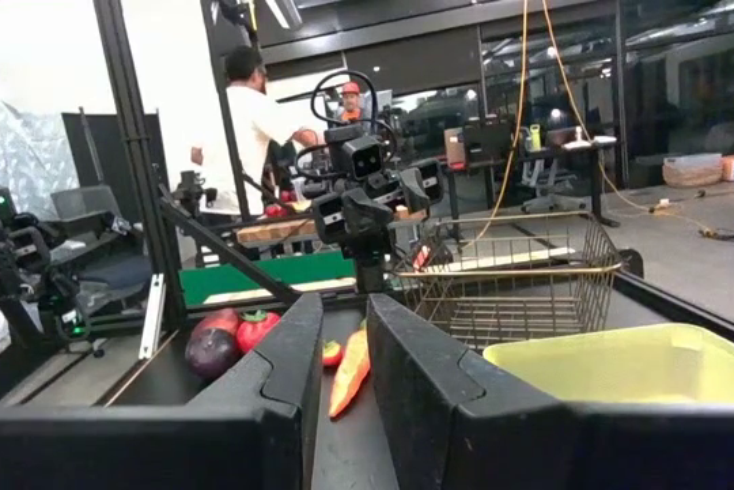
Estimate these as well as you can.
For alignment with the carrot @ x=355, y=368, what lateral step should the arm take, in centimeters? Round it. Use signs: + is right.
+4
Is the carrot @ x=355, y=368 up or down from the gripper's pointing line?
down
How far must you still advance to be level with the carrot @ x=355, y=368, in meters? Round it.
0.33
